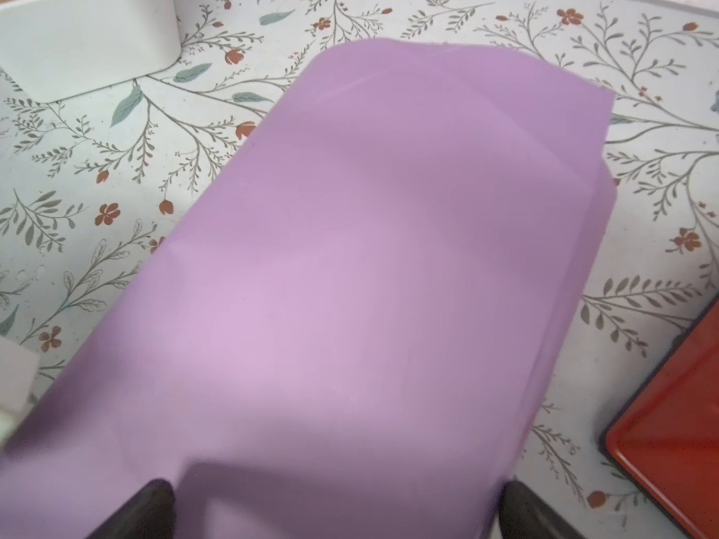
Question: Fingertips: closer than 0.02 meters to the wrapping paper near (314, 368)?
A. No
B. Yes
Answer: A

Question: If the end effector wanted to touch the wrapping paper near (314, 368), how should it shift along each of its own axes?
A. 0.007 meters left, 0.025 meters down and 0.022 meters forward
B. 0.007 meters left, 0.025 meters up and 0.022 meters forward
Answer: B

